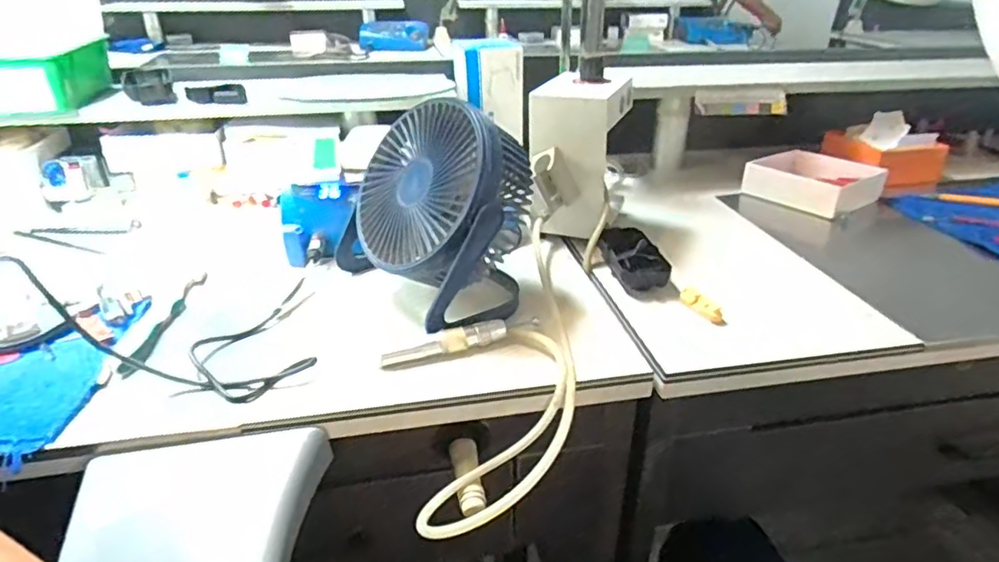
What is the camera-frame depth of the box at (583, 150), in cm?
68.0
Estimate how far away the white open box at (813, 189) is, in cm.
83.0
